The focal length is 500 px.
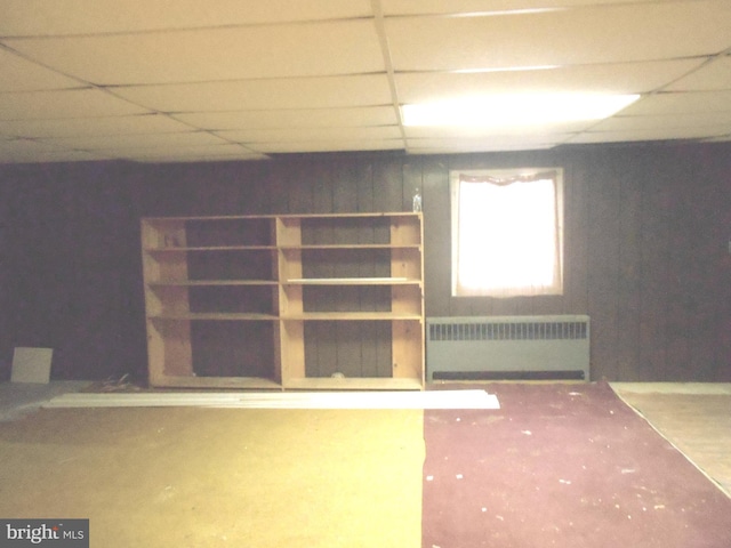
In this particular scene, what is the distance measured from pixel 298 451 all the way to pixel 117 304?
2.72m

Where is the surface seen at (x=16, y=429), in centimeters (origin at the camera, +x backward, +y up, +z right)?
(-369, -115, -257)

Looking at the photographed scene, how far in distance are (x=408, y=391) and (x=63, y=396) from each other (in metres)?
3.01

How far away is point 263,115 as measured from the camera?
2.83 metres

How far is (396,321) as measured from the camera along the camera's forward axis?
4625 mm

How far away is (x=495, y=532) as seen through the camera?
2.34 m

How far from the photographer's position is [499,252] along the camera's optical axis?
4422 mm

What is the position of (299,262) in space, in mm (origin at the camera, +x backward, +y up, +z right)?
(-4621, 111, -607)

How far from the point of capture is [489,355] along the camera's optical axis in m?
4.52

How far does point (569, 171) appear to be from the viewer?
4.43 meters

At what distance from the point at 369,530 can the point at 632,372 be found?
10.6 feet

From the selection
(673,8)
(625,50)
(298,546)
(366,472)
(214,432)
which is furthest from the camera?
(214,432)

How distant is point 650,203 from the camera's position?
4395mm

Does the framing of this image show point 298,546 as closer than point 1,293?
Yes

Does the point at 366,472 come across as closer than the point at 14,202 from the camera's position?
Yes

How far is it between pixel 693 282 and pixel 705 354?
0.66 m

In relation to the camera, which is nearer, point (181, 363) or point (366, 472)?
point (366, 472)

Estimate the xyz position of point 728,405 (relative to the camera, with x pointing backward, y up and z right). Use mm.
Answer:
(-3881, -1024, 2814)

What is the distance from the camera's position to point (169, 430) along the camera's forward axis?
11.9 ft

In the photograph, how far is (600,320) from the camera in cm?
452

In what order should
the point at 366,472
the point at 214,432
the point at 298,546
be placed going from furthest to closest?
the point at 214,432, the point at 366,472, the point at 298,546

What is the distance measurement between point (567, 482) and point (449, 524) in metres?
0.81

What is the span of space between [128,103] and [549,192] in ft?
11.1
